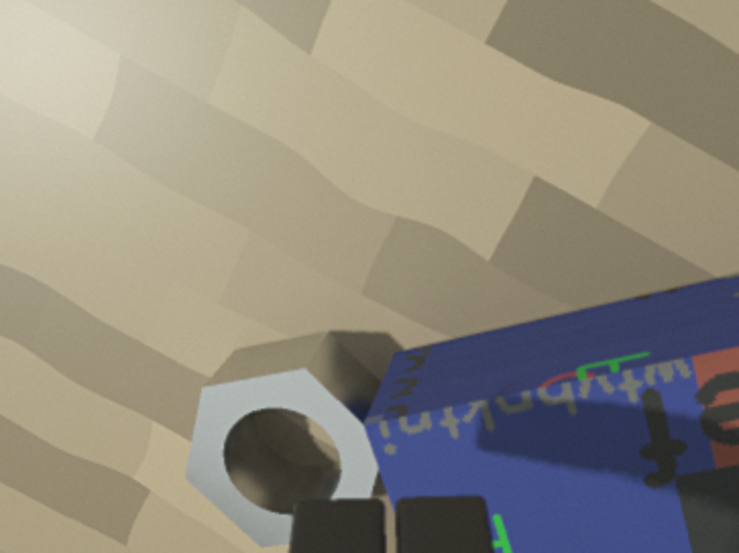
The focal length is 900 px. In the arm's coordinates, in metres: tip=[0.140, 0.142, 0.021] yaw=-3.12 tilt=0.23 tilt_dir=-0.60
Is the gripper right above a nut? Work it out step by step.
Nut: pixel (245, 454)
Spot straight below the gripper: (422, 420)
Error right in the picture ≈ -0.035 m
Error up in the picture ≈ -0.020 m
Picture right, in the arm's axes = (cos(yaw), sin(yaw)) = (cos(-3.12), sin(-3.12)) = (-1.000, -0.022)
Picture up, in the arm's axes = (-sin(yaw), cos(yaw)) = (0.022, -1.000)
Move = error right × picture right + error up × picture up = -0.035 × (-1.000, -0.022) + (-0.020) × (0.022, -1.000) = (0.035, 0.021) m
New position = tip + move = (0.140, 0.142) + (0.035, 0.021) = (0.175, 0.163) m
Length of the move = √(0.035² + 0.021²) = 0.041 m
Lined up (within 0.02 m)? 0.041 ≥ 0.02, so no
